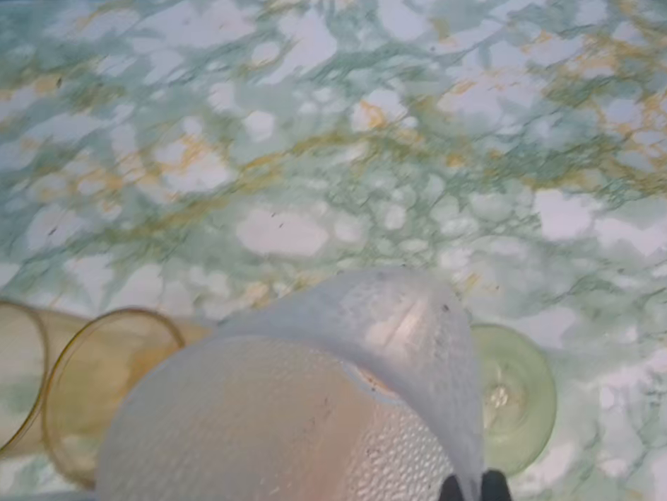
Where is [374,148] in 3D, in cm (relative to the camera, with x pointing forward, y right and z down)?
(42.8, 4.0, -8.6)

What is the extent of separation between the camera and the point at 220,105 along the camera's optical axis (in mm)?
504

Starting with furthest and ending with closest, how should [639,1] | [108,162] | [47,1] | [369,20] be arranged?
[47,1], [108,162], [369,20], [639,1]

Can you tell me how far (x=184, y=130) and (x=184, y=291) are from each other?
0.151 meters

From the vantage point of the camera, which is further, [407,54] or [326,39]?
[326,39]

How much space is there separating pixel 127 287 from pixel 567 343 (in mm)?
384

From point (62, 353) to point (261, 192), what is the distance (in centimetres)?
20.1

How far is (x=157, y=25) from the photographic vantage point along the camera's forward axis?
56.3 centimetres

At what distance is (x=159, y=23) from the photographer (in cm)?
56.2

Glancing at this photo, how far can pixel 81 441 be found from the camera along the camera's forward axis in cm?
30.1

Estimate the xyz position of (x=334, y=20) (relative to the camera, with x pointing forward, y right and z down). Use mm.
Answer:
(481, 4, -215)

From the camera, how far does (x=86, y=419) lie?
0.312 meters

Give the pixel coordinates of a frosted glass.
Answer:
(277, 479)

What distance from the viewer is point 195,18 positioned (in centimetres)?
54.7

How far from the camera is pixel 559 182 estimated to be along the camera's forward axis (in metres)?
0.355

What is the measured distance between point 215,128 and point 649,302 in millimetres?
416

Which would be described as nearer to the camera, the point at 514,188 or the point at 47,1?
the point at 514,188

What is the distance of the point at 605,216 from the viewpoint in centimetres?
33.5
